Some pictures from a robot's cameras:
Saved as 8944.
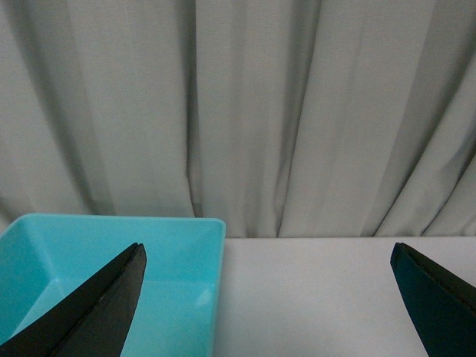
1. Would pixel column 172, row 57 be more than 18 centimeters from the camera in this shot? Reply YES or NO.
YES
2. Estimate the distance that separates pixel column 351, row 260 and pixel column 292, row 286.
About 10.5 centimeters
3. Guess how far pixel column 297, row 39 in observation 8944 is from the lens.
About 32.7 centimeters
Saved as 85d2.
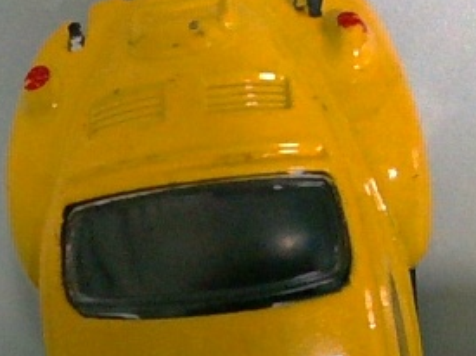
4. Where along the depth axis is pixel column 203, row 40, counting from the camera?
About 7.0 centimeters
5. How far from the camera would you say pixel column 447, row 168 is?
About 9.1 centimeters
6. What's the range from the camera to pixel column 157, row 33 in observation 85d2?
About 7.1 centimeters
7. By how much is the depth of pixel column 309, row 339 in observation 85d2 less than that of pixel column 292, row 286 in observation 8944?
34.3 centimeters
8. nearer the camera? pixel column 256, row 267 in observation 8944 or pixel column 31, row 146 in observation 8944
Pixel column 31, row 146 in observation 8944
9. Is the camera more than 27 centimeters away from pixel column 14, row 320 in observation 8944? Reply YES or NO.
YES
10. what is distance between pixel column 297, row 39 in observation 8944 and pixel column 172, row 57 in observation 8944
About 13.4 centimeters
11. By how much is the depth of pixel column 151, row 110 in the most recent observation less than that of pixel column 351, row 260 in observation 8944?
37.9 centimeters
